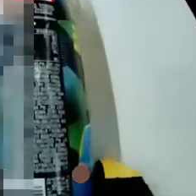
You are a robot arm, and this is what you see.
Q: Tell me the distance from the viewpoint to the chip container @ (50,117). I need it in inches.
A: 3.2 inches
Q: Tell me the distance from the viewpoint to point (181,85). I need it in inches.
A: 5.5 inches
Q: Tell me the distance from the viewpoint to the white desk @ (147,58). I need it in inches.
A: 5.8 inches
